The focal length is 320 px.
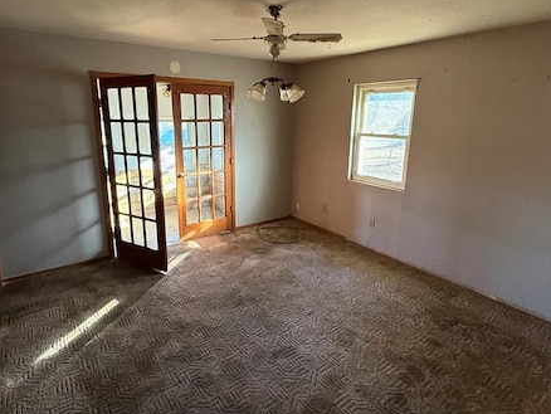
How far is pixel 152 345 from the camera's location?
2372 mm

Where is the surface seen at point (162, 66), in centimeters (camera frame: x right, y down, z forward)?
(-131, -164, 351)

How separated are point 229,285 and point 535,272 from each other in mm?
2670

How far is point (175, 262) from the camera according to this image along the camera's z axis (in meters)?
3.66

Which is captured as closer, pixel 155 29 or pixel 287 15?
pixel 287 15

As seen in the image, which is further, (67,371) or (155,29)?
(155,29)

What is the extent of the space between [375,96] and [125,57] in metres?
2.91

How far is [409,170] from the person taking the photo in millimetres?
3559

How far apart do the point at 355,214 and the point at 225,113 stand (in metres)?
2.18

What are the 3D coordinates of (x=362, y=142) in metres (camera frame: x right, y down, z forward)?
(1.10, -0.84, 4.11)

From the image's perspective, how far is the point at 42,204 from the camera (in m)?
3.11

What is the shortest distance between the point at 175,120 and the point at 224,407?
2975 mm

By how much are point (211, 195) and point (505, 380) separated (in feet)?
11.3

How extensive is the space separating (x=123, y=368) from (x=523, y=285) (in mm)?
3255

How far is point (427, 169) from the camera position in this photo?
11.2 feet

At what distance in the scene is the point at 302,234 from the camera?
181 inches

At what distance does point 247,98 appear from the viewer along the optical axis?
4265 mm

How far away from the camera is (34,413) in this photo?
1.82 m

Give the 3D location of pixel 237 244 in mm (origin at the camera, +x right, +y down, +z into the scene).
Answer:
(-519, 472, 4190)

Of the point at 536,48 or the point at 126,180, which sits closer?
the point at 536,48

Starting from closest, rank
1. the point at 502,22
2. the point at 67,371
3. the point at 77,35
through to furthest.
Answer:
the point at 67,371 < the point at 502,22 < the point at 77,35

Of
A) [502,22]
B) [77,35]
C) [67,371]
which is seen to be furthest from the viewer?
[77,35]

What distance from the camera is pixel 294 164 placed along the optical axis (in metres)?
5.05
